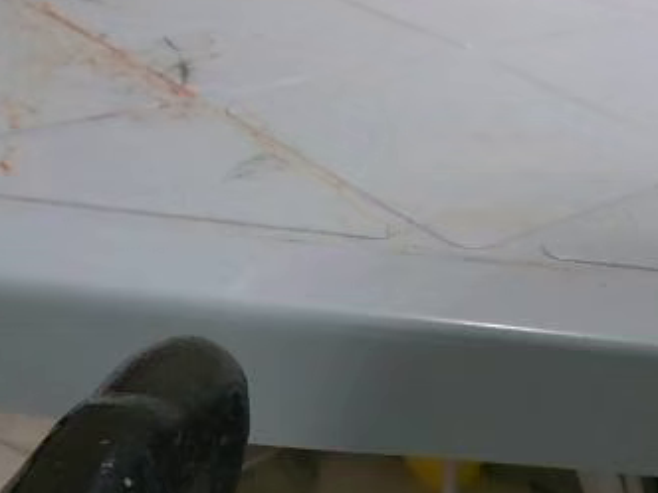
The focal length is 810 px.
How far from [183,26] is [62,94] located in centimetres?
7.3

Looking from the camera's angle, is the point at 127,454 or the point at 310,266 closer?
the point at 127,454

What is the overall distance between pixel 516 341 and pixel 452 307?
0.016 m

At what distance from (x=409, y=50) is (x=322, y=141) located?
0.090 meters

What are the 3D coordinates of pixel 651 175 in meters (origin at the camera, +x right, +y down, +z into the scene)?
(0.099, -0.022, 0.237)

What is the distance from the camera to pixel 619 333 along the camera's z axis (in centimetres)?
17.3

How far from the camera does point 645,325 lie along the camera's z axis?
6.93 inches

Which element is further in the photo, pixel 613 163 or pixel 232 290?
pixel 613 163

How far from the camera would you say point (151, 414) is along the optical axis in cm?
7.5

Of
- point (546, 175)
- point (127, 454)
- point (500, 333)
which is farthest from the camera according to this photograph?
point (546, 175)

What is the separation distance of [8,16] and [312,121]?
0.130 m

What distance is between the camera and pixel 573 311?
0.588ft

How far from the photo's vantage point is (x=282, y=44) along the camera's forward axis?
307 millimetres

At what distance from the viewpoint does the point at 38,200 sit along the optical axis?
0.680 feet

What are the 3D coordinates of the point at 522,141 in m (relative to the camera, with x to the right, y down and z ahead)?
(0.062, -0.033, 0.251)

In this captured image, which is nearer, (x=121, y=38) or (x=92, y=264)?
(x=92, y=264)

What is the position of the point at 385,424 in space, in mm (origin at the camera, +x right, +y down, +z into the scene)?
(13, 42, 185)

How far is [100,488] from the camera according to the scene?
0.214 ft

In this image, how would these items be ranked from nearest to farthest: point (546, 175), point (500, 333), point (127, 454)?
point (127, 454)
point (500, 333)
point (546, 175)

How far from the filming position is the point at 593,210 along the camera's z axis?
217 millimetres

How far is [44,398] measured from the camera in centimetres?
19.3

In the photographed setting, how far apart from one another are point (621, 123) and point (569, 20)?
11.1 centimetres

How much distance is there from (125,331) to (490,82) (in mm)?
171
